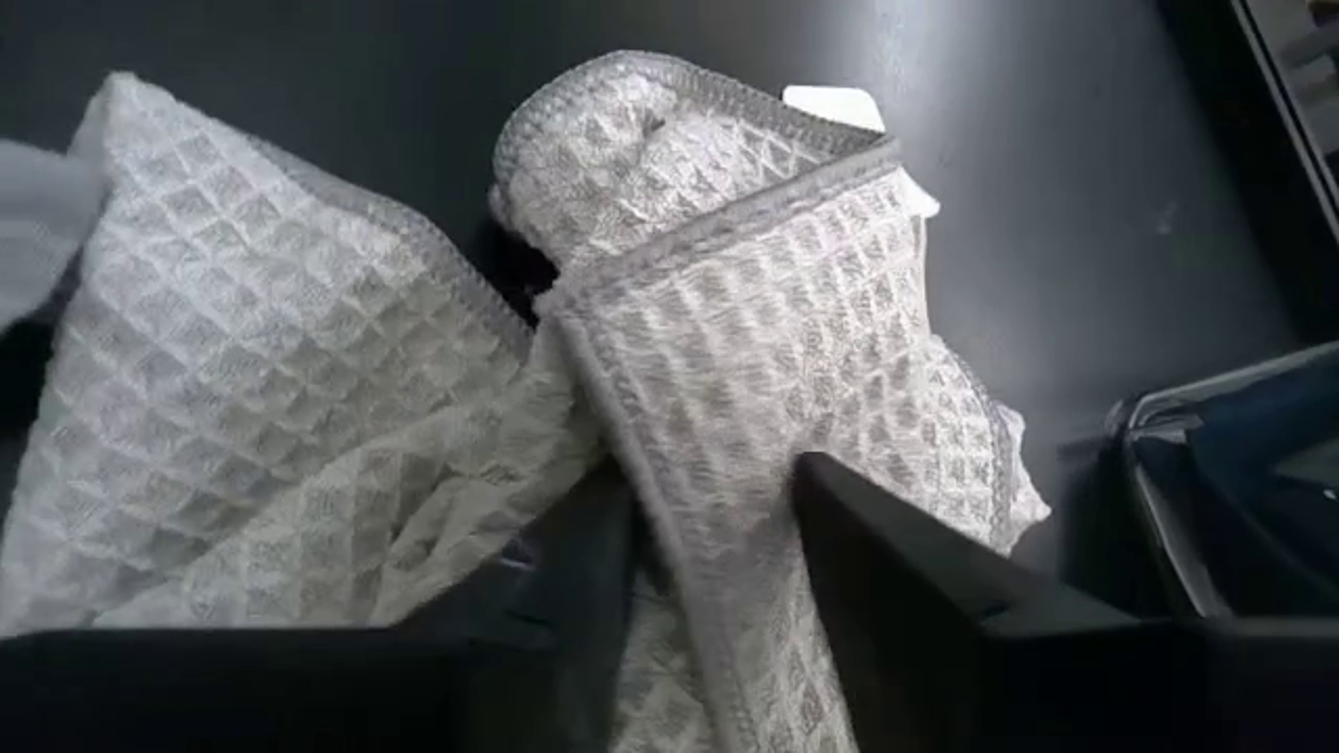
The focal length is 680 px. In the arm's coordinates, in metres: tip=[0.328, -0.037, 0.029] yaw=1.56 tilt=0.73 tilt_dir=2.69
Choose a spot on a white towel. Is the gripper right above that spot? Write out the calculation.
White towel: at (712, 314)
Spot straight below the gripper: (731, 485)
Gap right in the picture ≈ -0.010 m
Gap up in the picture ≈ 0.022 m
Picture right, in the arm's axes = (cos(yaw), sin(yaw)) = (cos(1.56), sin(1.56)) = (0.011, 1.000)
Picture up, in the arm's axes = (-sin(yaw), cos(yaw)) = (-1.000, 0.011)
Move = gap right * picture right + gap up * picture up = -0.010 * (0.011, 1.000) + 0.022 * (-1.000, 0.011) = (-0.022, -0.010) m
Target = tip + move = (0.328, -0.037) + (-0.022, -0.010) = (0.306, -0.047) m
Length of the move = sqrt((-0.022)^2 + (-0.010)^2) = 0.024 m
Lined up (within 0.02 m)? 0.024 >= 0.02, so no
